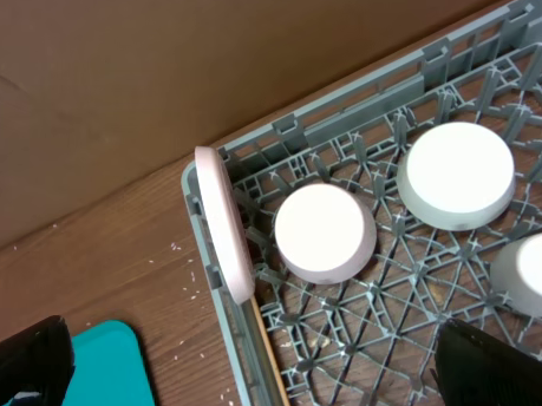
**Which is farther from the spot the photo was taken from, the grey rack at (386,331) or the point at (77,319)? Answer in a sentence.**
Depth comparison of the grey rack at (386,331) and the point at (77,319): the farther is the point at (77,319).

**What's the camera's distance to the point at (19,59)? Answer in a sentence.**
The estimated depth of the point at (19,59) from the camera is 36 centimetres.

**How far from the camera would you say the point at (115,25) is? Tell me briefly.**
The depth of the point at (115,25) is 36 centimetres.

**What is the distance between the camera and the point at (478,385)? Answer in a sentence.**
In camera coordinates, the point at (478,385) has a depth of 8 centimetres.

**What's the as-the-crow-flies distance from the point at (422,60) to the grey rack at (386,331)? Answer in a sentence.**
Going straight from the point at (422,60) to the grey rack at (386,331) covers 31 centimetres.

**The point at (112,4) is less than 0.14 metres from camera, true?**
No

